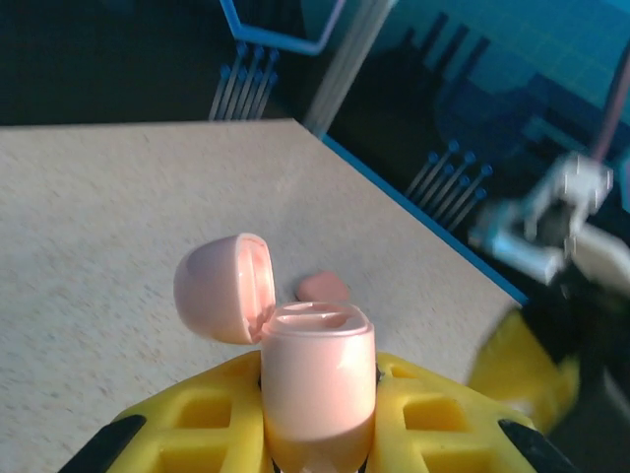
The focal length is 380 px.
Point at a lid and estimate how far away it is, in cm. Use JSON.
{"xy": [223, 280], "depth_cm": 7.6}
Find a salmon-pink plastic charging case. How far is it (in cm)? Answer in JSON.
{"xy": [318, 352], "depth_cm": 6.6}
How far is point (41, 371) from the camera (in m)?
0.252
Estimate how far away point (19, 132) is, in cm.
41.1
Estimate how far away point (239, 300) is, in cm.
7.5
